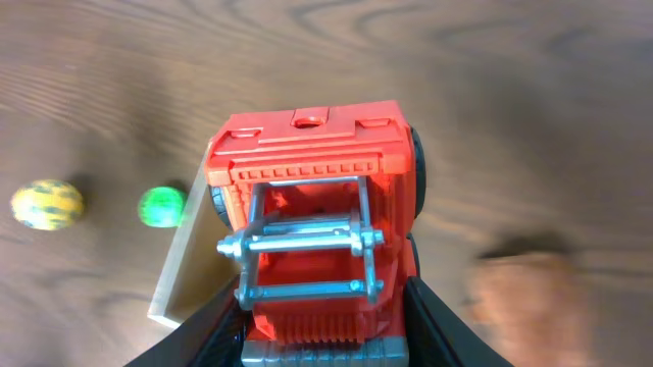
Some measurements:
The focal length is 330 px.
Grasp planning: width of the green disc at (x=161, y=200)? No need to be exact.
6 centimeters
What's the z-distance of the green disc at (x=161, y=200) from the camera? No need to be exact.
42 centimeters
